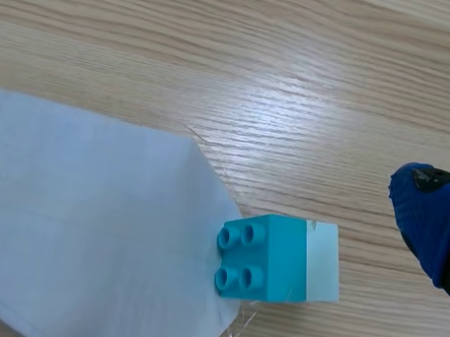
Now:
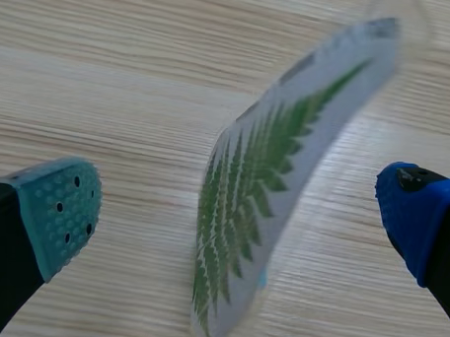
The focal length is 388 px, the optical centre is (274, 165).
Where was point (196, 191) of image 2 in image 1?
hidden
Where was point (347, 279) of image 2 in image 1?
[339, 308]
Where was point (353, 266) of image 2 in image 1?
[346, 292]
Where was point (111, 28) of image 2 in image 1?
out of view
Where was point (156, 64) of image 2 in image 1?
[109, 31]
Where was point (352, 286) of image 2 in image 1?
[344, 316]
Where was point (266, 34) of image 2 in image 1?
[250, 0]
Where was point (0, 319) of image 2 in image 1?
on the gripper
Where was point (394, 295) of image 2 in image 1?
[389, 324]
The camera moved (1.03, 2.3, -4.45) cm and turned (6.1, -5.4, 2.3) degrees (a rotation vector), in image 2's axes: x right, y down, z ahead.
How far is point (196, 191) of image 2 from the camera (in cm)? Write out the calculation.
In image 1: hidden, so can't triangulate
Depth by eye: about 22.8 cm
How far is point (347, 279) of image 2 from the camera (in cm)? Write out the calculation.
In image 1: (339, 308)
Lens distortion: small
Corrected for the turn = (339, 308) rotated by (-6.1, 5.4, -2.3) degrees = (388, 357)
Disparity in y = 357 - 279 = 78 px
Pixels from centre = 357 - 165 = 192 px
Depth = (focal length * move down - pixels from centre * move ahead) / disparity = (388 * 2.3 - 192 * (-4.45)) / 78 = (892.4 - (-854.4)) / 78 = 1746.8 / 78 = 22.4 cm
